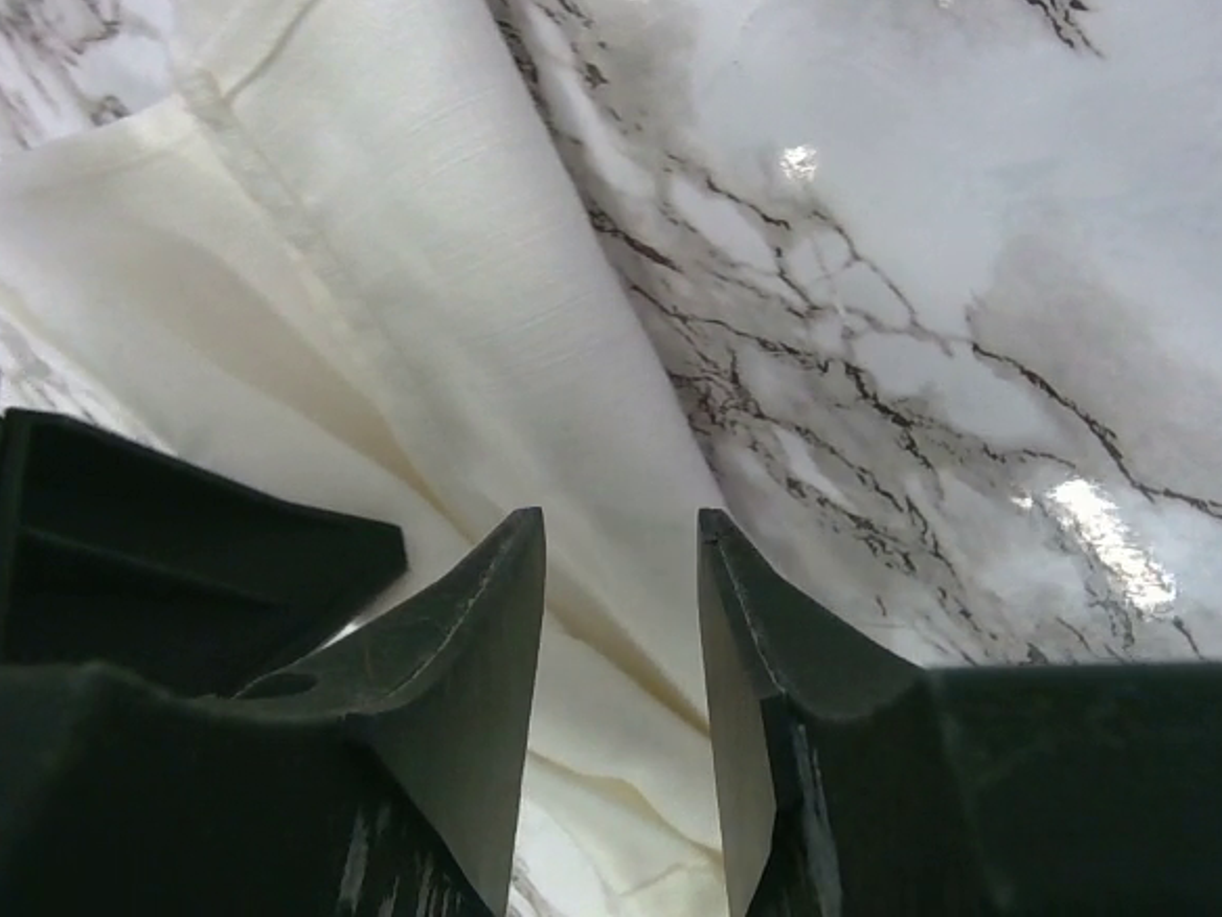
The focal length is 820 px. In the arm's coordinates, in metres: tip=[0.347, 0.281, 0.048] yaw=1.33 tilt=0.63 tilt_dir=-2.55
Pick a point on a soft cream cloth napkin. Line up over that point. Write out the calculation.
Soft cream cloth napkin: pixel (327, 266)
Where the gripper would land: (667, 479)
Offset right in the image ~ -0.077 m
Offset up in the image ~ 0.036 m
Image right, in the arm's axes = (cos(yaw), sin(yaw)) = (cos(1.33), sin(1.33)) = (0.238, 0.971)
Image up, in the arm's axes = (-sin(yaw), cos(yaw)) = (-0.971, 0.238)
Move = offset right * image right + offset up * image up = -0.077 * (0.238, 0.971) + 0.036 * (-0.971, 0.238) = (-0.053, -0.066) m
Target = tip + move = (0.347, 0.281) + (-0.053, -0.066) = (0.294, 0.215) m
Length of the move = sqrt((-0.053)**2 + (-0.066)**2) = 0.085 m
Lined up before the move (within 0.02 m)? 0.085 >= 0.02, so no
